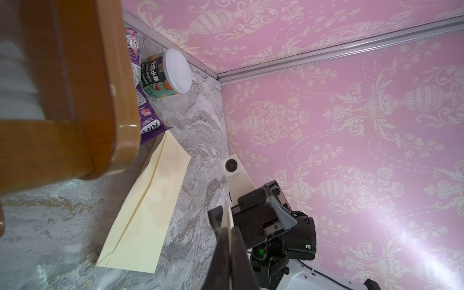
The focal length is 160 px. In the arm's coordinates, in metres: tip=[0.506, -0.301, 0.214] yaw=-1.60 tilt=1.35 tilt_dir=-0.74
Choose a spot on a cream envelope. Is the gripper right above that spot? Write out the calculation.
Cream envelope: pixel (150, 201)
Where the gripper would land: (37, 224)
Offset right in the picture ≈ 0.133 m
Offset up in the picture ≈ 0.025 m
Picture right, in the arm's axes = (cos(yaw), sin(yaw)) = (cos(-1.60), sin(-1.60)) = (-0.029, -1.000)
Picture up, in the arm's axes = (-sin(yaw), cos(yaw)) = (1.000, -0.029)
Move = offset right * picture right + offset up * picture up = 0.133 * (-0.029, -1.000) + 0.025 * (1.000, -0.029) = (0.021, -0.134) m
New position = tip + move = (0.506, -0.301) + (0.021, -0.134) = (0.527, -0.435) m
Length of the move = sqrt(0.021^2 + (-0.134)^2) = 0.136 m
Lined up (within 0.02 m)? 0.136 >= 0.02, so no
